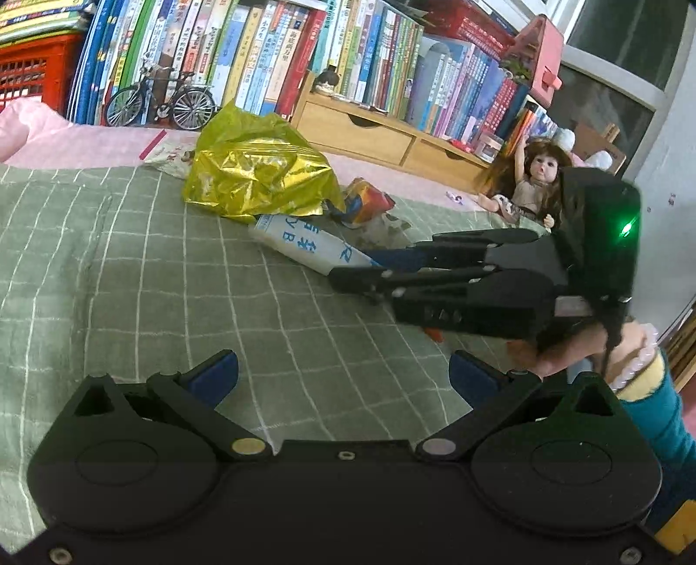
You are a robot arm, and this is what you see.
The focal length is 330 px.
Given the spot at x=235, y=135 and the spot at x=467, y=48, return the one farther from the camera. -> The spot at x=467, y=48 is deeper.
Which one is farther, camera-wise: the spot at x=512, y=386 or the spot at x=301, y=369? -> I'd go with the spot at x=301, y=369.
Find the distance between the spot at x=329, y=324 and the spot at x=144, y=474. -> Roughly 175mm in a straight line.
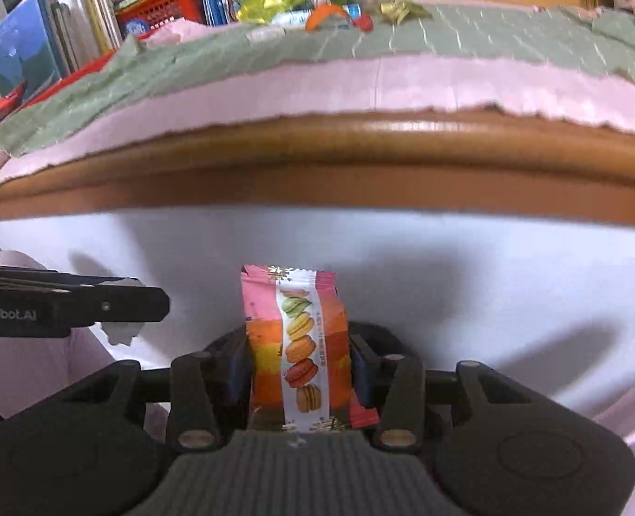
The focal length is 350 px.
Given the spot at x=490, y=76 and the spot at x=297, y=501, return the one farther from the camera. -> The spot at x=490, y=76 is deeper.
Which one is farther, camera-wise: the spot at x=282, y=184 or the spot at x=403, y=264? -> I'd go with the spot at x=403, y=264.
Find the distance between the spot at x=490, y=76 and the spot at x=409, y=250. -> Roughly 144mm in a straight line.
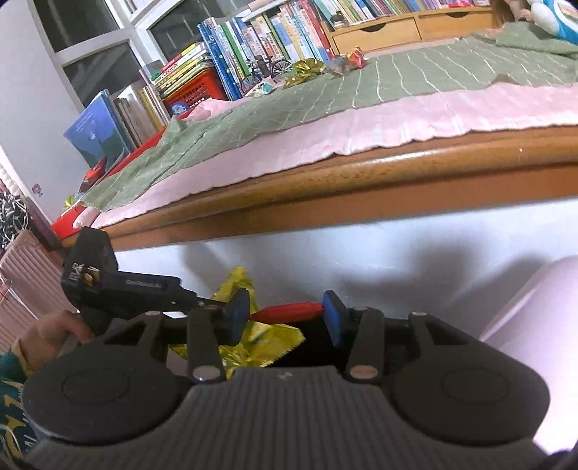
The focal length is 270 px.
Given the spot at x=224, y=206 and the spot at x=424, y=141, return the one farther from the camera. -> The spot at x=224, y=206 is deeper.
Which one is farther, camera-wise: the spot at x=461, y=60 or the spot at x=89, y=354? -> I'd go with the spot at x=461, y=60.
Find the distance between the spot at x=229, y=196 and the spot at x=89, y=354. -> Roughly 194mm in a straight line.
